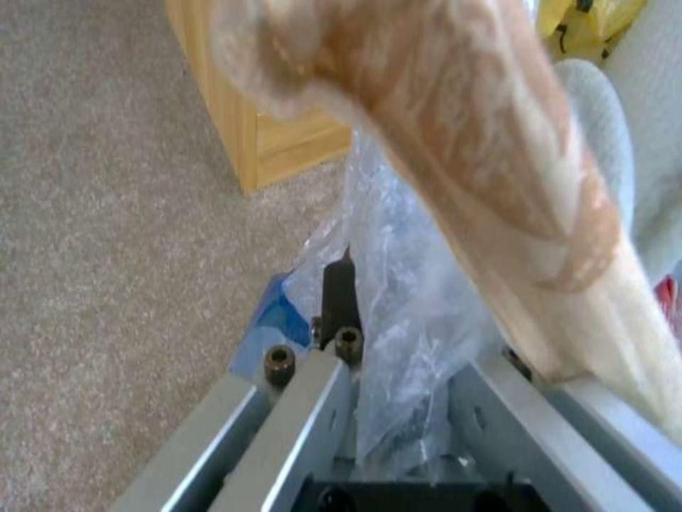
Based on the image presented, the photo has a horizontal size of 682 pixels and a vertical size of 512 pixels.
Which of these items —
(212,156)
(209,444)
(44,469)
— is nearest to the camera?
(209,444)

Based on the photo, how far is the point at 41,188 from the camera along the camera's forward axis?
38.7 centimetres

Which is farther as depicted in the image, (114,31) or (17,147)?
(114,31)

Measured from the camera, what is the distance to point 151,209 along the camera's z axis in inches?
15.70

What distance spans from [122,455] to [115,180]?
0.241 m

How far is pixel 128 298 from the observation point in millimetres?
349

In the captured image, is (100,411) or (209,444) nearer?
(209,444)

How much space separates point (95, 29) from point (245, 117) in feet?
1.126

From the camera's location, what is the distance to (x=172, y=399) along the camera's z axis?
31.6cm

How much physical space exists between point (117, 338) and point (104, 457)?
0.268 feet

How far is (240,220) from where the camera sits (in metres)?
0.415

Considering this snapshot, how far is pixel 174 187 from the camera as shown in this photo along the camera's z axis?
418 mm

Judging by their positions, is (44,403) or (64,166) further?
(64,166)

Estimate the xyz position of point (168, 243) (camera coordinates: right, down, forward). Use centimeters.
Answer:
(-19.1, -1.2, 38.3)

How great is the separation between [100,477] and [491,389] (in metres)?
0.327

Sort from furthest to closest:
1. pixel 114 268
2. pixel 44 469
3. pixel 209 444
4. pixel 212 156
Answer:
pixel 212 156 → pixel 114 268 → pixel 44 469 → pixel 209 444

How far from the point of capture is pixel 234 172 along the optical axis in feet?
1.451

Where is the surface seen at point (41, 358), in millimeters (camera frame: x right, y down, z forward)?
(-272, 69, 312)

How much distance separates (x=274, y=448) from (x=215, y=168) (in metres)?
0.418

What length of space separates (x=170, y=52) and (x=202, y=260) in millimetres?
297

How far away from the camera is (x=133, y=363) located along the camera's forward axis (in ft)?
1.062

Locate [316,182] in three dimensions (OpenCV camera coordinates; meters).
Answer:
(-0.031, -0.075, 0.462)

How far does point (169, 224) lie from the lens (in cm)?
39.4
